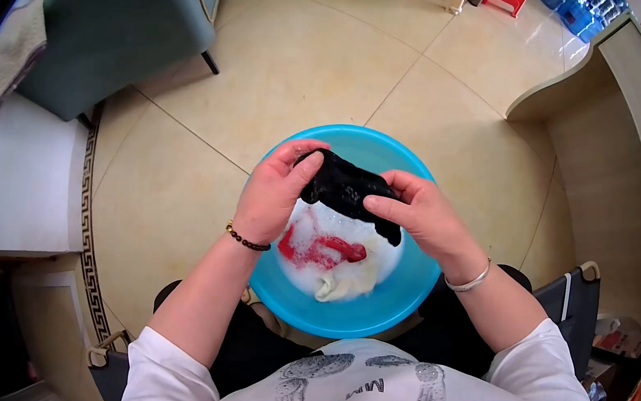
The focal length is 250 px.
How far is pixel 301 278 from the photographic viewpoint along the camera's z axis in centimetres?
48.4

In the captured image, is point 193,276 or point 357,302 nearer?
point 193,276

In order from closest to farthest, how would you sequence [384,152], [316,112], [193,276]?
[193,276], [384,152], [316,112]

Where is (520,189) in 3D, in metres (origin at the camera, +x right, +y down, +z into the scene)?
(0.760, -0.057, 0.734)

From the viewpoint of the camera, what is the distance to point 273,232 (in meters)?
0.254

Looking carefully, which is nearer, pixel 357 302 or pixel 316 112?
pixel 357 302

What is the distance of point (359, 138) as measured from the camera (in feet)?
1.386

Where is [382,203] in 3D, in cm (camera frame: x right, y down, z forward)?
(6.2, 0.3, 24.6)

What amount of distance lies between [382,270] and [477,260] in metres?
0.292

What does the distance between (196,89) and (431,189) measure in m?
0.951

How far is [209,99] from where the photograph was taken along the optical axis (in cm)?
83.3

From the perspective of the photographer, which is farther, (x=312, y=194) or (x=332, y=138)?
(x=332, y=138)

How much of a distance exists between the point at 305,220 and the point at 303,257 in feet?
0.248

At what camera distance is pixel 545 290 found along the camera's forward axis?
42.8cm

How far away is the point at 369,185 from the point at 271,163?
0.105m

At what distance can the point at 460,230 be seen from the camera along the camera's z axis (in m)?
0.221

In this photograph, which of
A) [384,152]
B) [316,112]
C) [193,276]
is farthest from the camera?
[316,112]

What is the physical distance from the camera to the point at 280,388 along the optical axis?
0.214 metres

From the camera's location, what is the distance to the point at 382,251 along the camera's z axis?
50.6cm

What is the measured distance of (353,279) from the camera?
49.7cm

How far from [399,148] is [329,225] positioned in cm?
20.9

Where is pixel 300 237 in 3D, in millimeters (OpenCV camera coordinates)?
(-41, 74, 504)

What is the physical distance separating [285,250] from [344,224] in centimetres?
13.0
